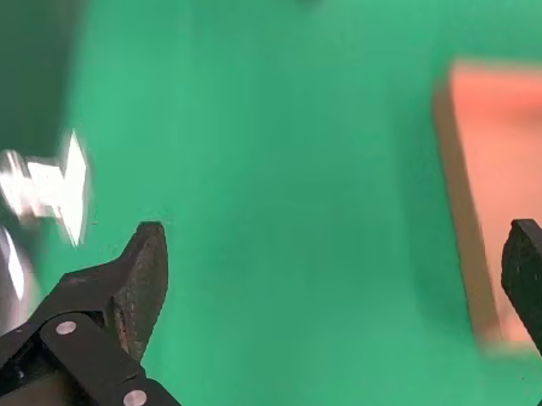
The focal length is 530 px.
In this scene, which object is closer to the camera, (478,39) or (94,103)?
(94,103)

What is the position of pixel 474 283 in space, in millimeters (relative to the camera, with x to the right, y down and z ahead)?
(163, 64, 410)

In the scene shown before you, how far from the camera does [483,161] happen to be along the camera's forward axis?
0.47m

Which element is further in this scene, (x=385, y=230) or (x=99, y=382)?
(x=385, y=230)

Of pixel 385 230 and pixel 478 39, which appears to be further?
pixel 478 39

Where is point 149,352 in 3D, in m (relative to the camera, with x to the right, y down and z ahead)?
(-0.086, 0.106, 0.379)

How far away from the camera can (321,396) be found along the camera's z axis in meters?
0.38

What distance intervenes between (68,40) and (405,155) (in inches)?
12.55

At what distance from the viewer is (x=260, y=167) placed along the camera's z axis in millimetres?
450

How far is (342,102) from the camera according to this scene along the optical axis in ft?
1.60

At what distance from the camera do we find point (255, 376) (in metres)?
0.38

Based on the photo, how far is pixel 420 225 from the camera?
442mm

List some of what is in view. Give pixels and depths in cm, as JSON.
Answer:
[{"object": "box", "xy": [537, 193], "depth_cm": 46.3}]

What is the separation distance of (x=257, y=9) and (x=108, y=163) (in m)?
0.22

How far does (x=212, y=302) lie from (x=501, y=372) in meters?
0.23

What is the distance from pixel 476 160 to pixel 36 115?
1.253 ft

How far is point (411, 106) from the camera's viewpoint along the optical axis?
0.49 meters

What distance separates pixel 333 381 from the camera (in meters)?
0.38
